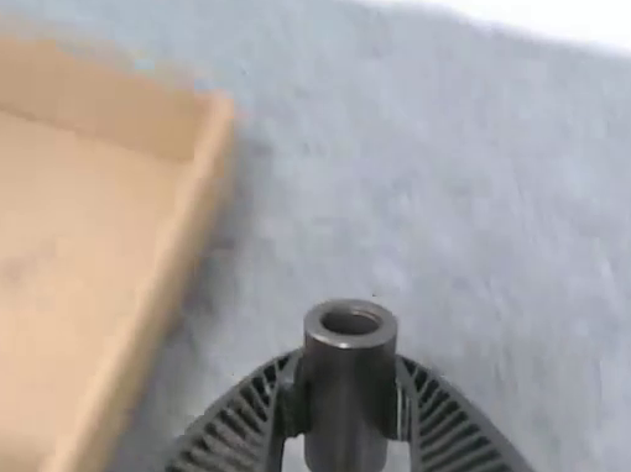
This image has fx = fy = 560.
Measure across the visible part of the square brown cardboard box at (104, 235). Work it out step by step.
Physical size ≈ 14.9 cm
Edge pixels: (104, 59), (104, 466)
Apparent size = 466 - 59 = 407 px
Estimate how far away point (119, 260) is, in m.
0.217
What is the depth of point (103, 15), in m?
0.292
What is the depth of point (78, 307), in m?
0.204
